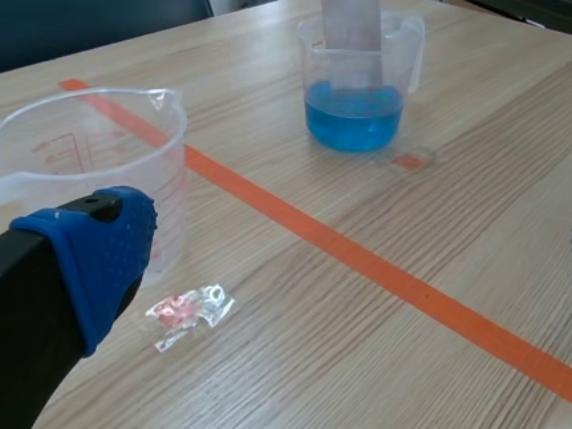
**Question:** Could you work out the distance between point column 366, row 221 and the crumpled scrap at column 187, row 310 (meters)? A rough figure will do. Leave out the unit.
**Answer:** 0.13

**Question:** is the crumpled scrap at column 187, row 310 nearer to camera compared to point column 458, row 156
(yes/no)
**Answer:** yes

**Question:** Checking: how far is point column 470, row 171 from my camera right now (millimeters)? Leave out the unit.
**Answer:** 390

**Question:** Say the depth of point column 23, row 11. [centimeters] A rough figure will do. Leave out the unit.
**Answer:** 63

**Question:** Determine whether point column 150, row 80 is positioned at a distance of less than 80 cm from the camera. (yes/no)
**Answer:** yes

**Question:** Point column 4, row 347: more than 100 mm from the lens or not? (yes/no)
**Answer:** no

